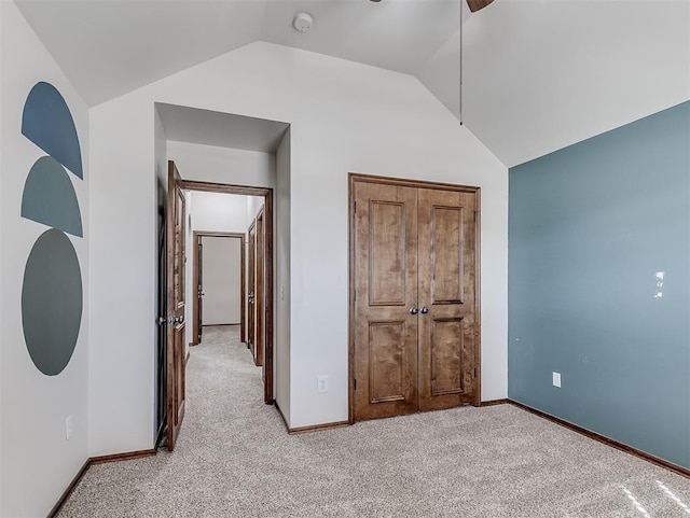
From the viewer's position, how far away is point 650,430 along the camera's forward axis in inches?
98.0

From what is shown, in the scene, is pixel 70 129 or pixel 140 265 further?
pixel 140 265

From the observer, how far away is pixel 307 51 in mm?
3027

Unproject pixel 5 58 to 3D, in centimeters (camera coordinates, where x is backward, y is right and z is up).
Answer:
(-151, -135, 80)

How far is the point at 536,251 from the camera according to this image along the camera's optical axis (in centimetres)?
338

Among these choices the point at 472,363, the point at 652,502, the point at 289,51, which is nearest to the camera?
the point at 652,502

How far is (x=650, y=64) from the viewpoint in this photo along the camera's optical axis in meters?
2.28

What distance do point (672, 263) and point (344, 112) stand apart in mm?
2524

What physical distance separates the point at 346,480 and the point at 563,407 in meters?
1.98

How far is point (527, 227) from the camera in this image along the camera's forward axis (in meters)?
3.47

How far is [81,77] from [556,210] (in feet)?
11.5

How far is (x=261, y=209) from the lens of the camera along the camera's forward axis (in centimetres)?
432

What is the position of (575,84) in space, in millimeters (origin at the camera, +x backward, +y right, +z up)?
(-2656, 1611, 1222)

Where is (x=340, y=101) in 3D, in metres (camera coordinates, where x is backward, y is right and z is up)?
(-3.13, -0.04, 1.30)

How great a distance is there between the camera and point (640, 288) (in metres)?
2.56

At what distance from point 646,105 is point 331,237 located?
231 centimetres

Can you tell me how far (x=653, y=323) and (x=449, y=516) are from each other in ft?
6.01

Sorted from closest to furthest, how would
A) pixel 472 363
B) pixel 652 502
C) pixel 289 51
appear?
pixel 652 502 → pixel 289 51 → pixel 472 363

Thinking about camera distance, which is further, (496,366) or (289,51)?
(496,366)

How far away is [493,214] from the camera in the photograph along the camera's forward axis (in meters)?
3.65

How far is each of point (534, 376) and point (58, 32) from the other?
4.04 meters

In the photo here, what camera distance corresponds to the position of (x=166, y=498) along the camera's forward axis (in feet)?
6.75

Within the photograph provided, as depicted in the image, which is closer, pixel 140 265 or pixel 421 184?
pixel 140 265
